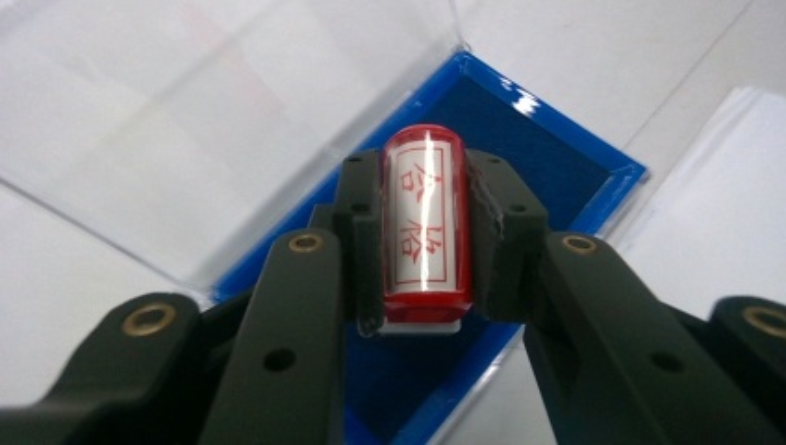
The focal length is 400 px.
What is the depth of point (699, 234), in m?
0.14
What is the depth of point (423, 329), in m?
0.11
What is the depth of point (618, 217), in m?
0.15
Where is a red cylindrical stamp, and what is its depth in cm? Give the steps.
Pixel: (423, 162)
Edge pixels: (426, 125), (426, 321)
Apparent span = 321 - 125 = 196 px
Physical span ≈ 5.1 cm
Depth = focal length * physical span / apparent span = 400 * 5.1 / 196 = 10.4 cm
